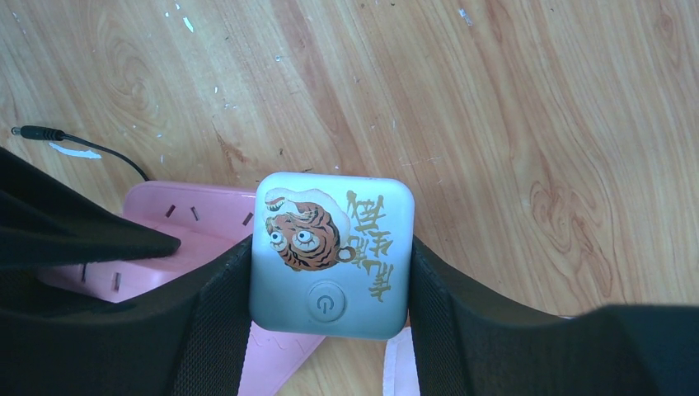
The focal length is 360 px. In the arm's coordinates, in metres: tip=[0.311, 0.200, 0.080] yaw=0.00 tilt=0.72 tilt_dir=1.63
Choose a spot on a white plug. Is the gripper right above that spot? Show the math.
White plug: pixel (330, 248)
Spot straight below the gripper: (332, 242)
Error right in the picture ~ 0.002 m
Error up in the picture ~ 0.006 m
Picture right, in the arm's axes = (cos(yaw), sin(yaw)) = (cos(0.00), sin(0.00)) = (1.000, 0.000)
Picture up, in the arm's axes = (-sin(yaw), cos(yaw)) = (0.000, 1.000)
Move = error right * picture right + error up * picture up = 0.002 * (1.000, 0.000) + 0.006 * (0.000, 1.000) = (0.002, 0.006) m
Target = tip + move = (0.311, 0.200) + (0.002, 0.006) = (0.313, 0.206) m
Length of the move = sqrt(0.002**2 + 0.006**2) = 0.006 m
Lined up (within 0.02 m)? 0.006 < 0.02, so yes
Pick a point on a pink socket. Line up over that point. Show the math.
Pink socket: pixel (165, 218)
Spot straight below the gripper: (332, 242)
Error right in the picture ~ -0.094 m
Error up in the picture ~ 0.002 m
Picture right, in the arm's axes = (cos(yaw), sin(yaw)) = (cos(0.00), sin(0.00)) = (1.000, 0.000)
Picture up, in the arm's axes = (-sin(yaw), cos(yaw)) = (0.000, 1.000)
Move = error right * picture right + error up * picture up = -0.094 * (1.000, 0.000) + 0.002 * (0.000, 1.000) = (-0.094, 0.002) m
Target = tip + move = (0.311, 0.200) + (-0.094, 0.002) = (0.217, 0.202) m
Length of the move = sqrt((-0.094)**2 + 0.002**2) = 0.094 m
Already lined up (within 0.02 m)? 0.094 >= 0.02, so no
